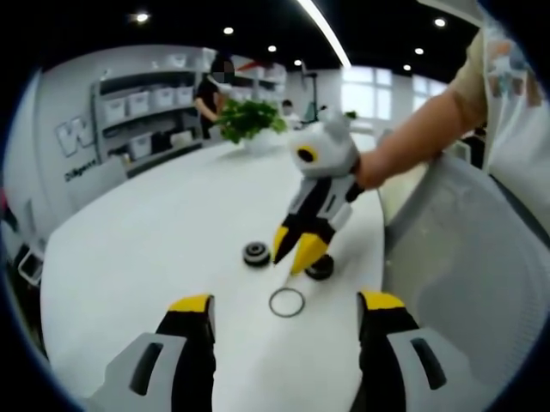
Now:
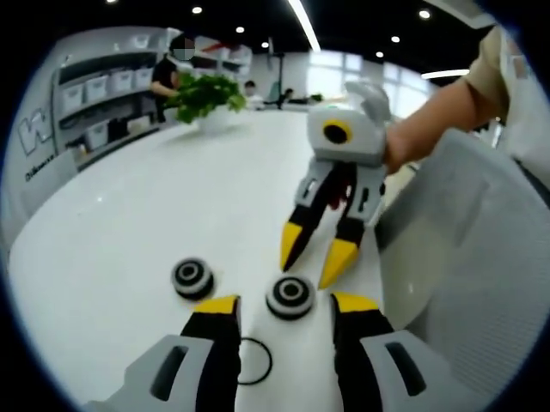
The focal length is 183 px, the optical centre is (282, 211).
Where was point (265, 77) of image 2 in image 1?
[301, 96]
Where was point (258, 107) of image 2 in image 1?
[296, 127]
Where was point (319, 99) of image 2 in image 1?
[353, 116]
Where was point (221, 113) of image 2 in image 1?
[265, 135]
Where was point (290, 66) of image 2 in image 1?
[324, 84]
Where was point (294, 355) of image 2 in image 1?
[318, 302]
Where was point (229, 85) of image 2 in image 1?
[270, 111]
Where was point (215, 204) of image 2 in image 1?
[268, 211]
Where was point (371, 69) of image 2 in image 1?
[401, 83]
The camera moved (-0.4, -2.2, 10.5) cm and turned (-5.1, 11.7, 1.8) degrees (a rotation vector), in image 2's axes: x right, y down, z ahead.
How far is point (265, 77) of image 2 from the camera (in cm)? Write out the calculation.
In image 1: (301, 96)
Lens distortion: too large to triangulate
Depth by eye ≈ 389.2 cm
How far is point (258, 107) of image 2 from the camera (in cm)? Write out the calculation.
In image 1: (296, 127)
Lens distortion: too large to triangulate
Depth by eye ≈ 168.0 cm
